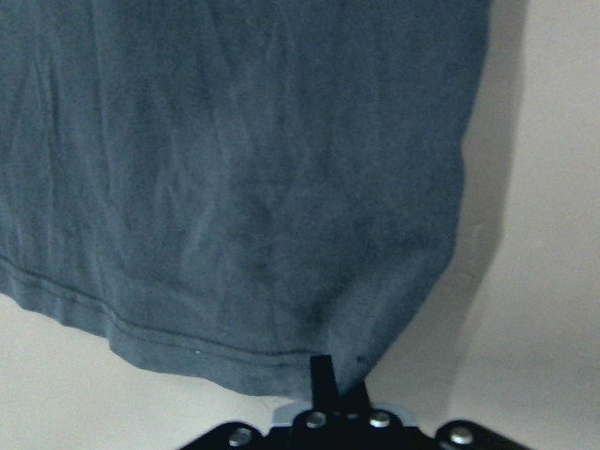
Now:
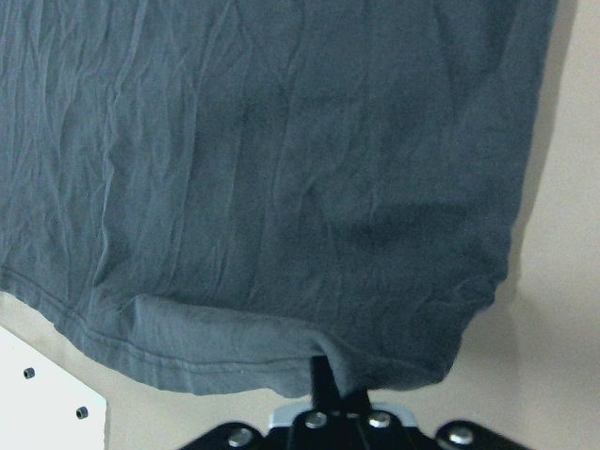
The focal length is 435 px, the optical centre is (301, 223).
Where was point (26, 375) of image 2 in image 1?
out of view
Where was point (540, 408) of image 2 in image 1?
[555, 170]
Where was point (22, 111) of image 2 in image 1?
out of view
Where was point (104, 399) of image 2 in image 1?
out of view
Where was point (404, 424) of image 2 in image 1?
on the gripper
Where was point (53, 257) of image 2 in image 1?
out of view
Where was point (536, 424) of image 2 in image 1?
[549, 198]
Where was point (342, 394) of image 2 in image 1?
on the gripper
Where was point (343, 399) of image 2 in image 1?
on the gripper
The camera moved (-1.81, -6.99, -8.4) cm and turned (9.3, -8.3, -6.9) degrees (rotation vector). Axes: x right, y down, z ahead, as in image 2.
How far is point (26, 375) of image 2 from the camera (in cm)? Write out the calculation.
In image 1: out of view, so can't triangulate
Depth by eye ≈ 46.6 cm
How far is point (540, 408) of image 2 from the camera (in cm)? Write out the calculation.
In image 1: (555, 170)
Lens distortion: small
With the camera's turn undone = (555, 170) rotated by (-9.3, 8.3, 6.9) degrees = (648, 277)
Parallax in y = 277 − 408 = -131 px
Pixels from centre = 277 − 223 = 54 px
Depth = (focal length × move down − pixels from centre × move ahead) / parallax = (435 × (-6.99) − 54 × (-8.4)) / (-131) = (-3040.65 − (-453.6)) / (-131) = -2587.05 / (-131) = 19.7 cm
